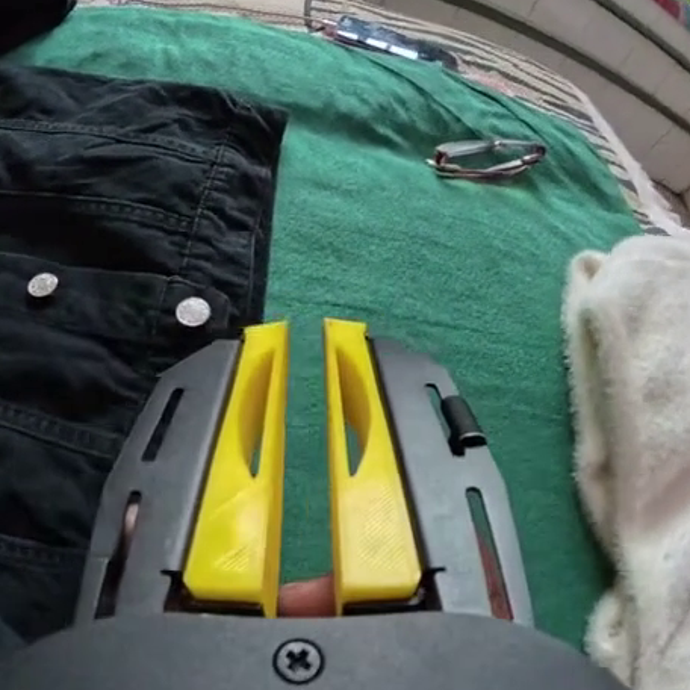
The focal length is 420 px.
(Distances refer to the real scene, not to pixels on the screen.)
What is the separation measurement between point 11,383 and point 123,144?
0.579 feet

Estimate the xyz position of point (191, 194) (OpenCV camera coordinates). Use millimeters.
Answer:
(-99, -99, 255)

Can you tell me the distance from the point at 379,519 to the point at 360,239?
0.846 ft

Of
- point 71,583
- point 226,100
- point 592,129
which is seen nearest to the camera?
point 71,583

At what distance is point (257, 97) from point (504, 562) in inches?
15.28

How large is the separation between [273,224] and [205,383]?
215 mm

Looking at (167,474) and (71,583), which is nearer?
(167,474)

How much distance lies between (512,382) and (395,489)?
24.5 centimetres

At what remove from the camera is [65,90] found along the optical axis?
270 mm

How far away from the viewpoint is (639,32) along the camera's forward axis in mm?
923

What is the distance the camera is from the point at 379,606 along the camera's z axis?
0.197 ft

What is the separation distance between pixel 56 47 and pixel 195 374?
1.438ft

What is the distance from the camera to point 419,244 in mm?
320

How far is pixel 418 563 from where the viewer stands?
63 mm

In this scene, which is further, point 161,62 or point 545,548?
point 161,62

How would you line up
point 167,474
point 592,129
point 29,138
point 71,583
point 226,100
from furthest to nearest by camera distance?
point 592,129, point 226,100, point 29,138, point 71,583, point 167,474

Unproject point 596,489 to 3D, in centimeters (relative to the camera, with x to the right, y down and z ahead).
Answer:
(16.4, 9.3, 24.0)

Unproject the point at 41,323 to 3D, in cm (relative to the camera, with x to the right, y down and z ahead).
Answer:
(-16.7, -1.2, 19.7)

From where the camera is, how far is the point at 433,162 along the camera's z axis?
0.38 meters

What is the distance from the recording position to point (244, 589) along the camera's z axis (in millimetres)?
58

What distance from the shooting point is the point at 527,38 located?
1.01 metres

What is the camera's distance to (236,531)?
66 mm

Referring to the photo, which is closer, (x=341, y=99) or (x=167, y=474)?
(x=167, y=474)
